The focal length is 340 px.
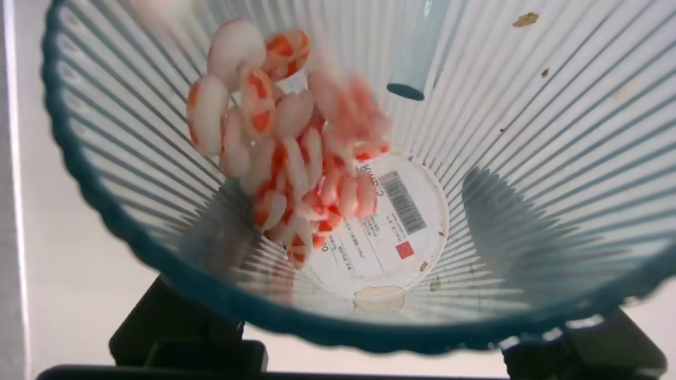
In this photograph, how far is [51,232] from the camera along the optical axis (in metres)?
0.318

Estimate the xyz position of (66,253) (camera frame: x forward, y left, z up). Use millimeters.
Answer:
(334, 265, -59)

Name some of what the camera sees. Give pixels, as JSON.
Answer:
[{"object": "cup", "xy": [518, 201]}]

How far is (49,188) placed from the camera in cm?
28.3

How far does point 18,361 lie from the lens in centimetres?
47.0

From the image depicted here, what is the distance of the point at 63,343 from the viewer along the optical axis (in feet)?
1.450

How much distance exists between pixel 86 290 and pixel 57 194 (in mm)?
139

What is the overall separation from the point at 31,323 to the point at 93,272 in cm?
16.6

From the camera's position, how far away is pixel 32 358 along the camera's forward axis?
476 millimetres

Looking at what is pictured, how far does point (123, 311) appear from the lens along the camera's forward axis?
0.401m

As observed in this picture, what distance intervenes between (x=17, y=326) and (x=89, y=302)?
123 millimetres

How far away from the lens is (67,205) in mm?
294

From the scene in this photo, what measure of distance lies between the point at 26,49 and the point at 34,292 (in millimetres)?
296

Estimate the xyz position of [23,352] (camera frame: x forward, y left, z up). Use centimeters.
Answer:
(46.5, 42.7, -21.7)

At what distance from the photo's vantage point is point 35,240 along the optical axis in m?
0.326
